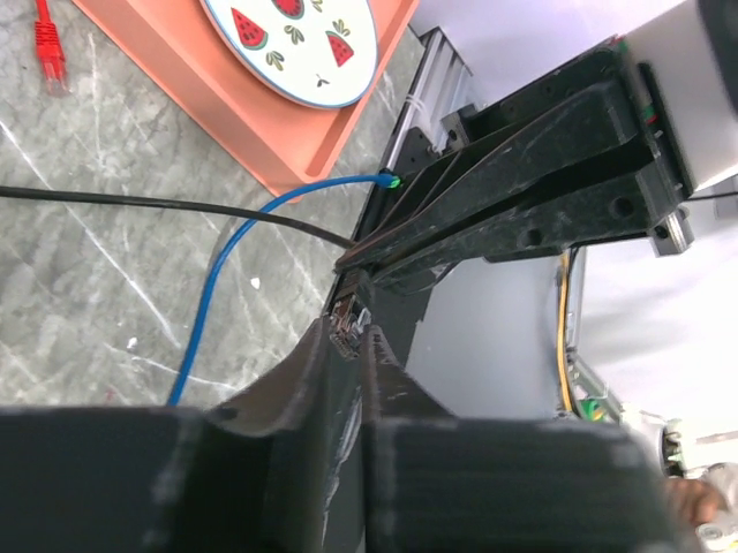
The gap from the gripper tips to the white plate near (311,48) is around 36.2 cm.
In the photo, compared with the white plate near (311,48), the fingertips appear lower.
